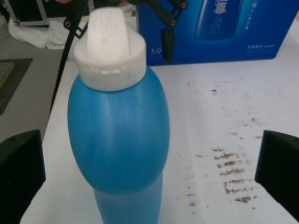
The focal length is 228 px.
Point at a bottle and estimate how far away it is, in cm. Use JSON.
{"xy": [121, 131], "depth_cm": 9.8}
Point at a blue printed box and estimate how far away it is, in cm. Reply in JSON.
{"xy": [220, 26], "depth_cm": 36.2}
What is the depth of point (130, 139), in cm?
9.8
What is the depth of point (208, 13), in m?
0.347
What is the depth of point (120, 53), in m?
0.093
